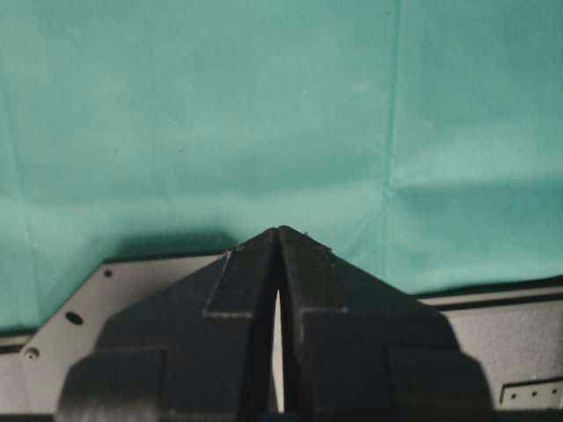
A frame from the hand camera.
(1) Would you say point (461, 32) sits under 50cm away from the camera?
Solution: Yes.
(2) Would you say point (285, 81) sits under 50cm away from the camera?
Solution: Yes.
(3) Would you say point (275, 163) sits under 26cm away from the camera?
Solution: No.
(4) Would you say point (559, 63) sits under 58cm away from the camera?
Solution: Yes.
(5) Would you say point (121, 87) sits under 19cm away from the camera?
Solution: No.
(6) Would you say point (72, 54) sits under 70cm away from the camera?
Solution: Yes.
